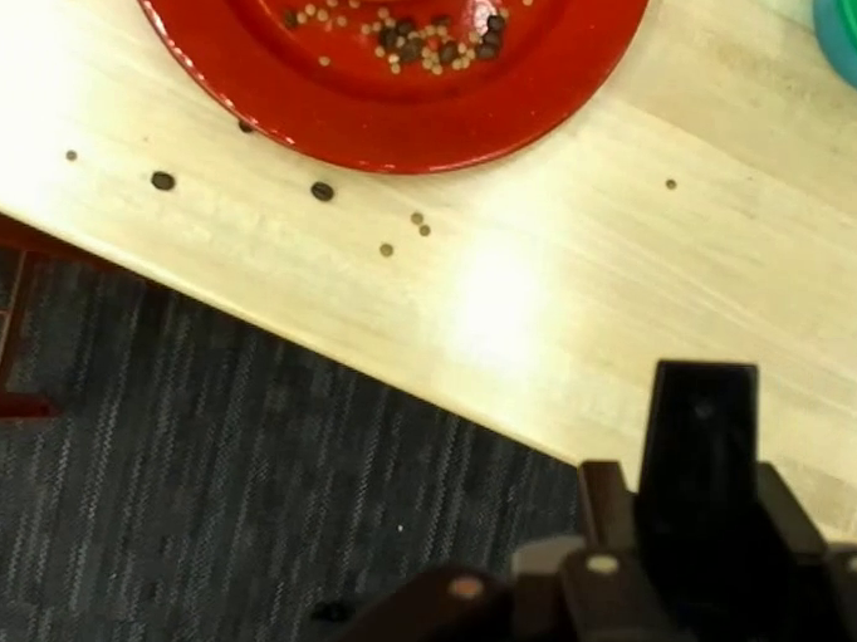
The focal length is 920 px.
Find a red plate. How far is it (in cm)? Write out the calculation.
Location: (412, 122)
Edges: (187, 71), (610, 71)
Size in the image = 610 - 187 = 423 px
Real size ≈ 19.9 cm
Depth = focal length × real size / size in the image = 920 × 19.9 / 423 = 43.3 cm
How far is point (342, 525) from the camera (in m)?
1.50
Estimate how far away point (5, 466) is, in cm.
142.3
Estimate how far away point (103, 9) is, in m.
0.44
